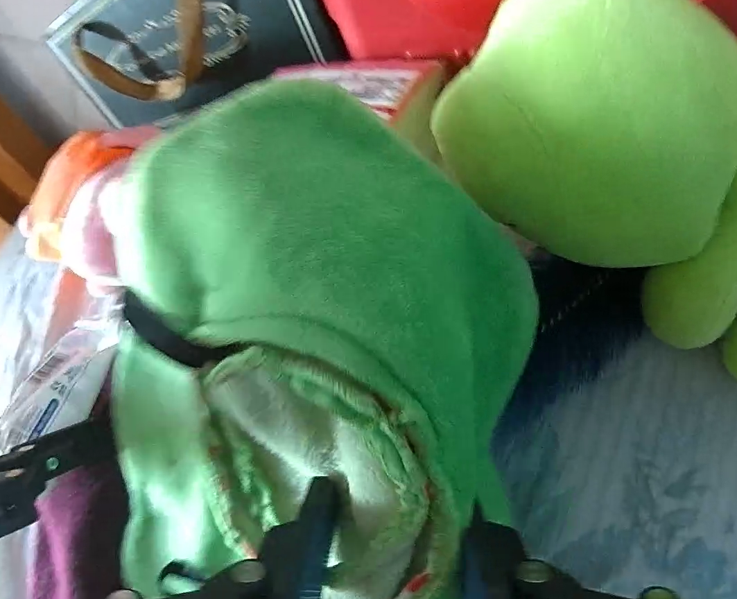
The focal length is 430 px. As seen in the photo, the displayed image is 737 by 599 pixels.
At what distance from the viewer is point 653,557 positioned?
12.1 cm

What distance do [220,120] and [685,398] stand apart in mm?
205

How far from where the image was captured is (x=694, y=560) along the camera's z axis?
0.113 m

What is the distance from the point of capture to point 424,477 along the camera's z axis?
0.086 m

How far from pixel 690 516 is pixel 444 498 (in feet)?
0.430

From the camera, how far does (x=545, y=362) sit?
0.582 feet

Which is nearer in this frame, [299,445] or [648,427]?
[299,445]

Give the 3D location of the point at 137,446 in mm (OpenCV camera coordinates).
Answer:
(-84, 49, 130)

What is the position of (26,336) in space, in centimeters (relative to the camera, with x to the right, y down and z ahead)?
(-32.7, 1.7, 31.2)

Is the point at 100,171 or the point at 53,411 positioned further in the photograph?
the point at 100,171

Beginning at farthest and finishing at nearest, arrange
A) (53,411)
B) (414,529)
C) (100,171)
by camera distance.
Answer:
(100,171) → (53,411) → (414,529)

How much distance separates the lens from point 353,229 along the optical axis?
9.8cm

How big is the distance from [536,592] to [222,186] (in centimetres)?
10.9

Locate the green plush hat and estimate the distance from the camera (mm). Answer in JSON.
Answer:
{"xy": [317, 294], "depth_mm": 93}

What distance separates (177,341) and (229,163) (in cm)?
4.6

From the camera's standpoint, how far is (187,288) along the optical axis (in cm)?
10.0

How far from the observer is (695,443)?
13.9 cm

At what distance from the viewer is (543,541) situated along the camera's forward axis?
139mm
